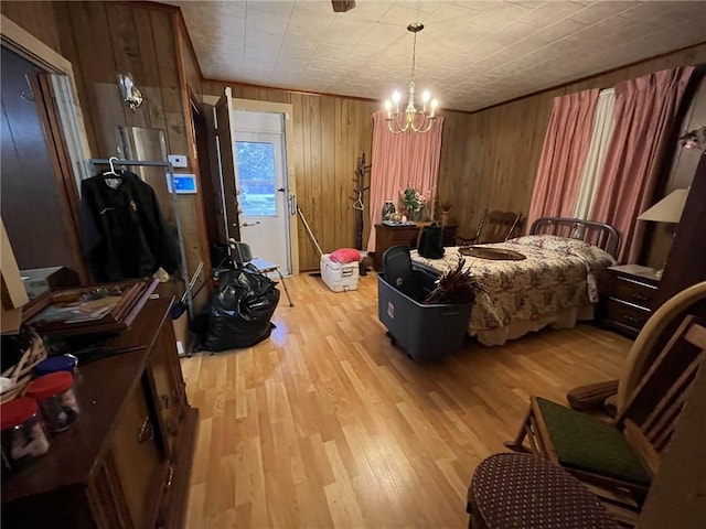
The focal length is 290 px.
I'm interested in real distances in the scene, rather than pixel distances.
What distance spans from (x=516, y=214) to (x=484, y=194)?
0.70 metres

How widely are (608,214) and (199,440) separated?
395 centimetres

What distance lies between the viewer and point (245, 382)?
78.0 inches

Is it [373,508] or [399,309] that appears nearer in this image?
[373,508]

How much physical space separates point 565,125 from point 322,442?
401cm

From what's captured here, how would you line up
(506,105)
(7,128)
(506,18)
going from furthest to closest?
1. (506,105)
2. (506,18)
3. (7,128)

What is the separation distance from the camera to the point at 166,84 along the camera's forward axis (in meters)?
1.99

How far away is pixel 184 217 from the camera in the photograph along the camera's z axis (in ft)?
7.41

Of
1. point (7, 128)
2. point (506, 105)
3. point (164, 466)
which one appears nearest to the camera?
point (164, 466)

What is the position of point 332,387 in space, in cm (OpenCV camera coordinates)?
(-14, 81, 194)

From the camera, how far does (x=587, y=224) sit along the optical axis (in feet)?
10.3

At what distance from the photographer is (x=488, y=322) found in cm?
229

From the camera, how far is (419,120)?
4.42 metres

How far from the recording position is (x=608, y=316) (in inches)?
107

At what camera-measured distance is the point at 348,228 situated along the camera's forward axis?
4.49 m

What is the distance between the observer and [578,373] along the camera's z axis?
2113 mm

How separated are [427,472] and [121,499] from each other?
1.20 metres

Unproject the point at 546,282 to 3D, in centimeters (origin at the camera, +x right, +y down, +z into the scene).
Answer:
(165, 16, 250)

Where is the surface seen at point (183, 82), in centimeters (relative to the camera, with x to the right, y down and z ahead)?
(-116, -125, 201)

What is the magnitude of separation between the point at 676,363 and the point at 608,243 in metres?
2.43

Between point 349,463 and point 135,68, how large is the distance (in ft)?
8.80

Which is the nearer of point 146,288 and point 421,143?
point 146,288

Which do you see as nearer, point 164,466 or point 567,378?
point 164,466
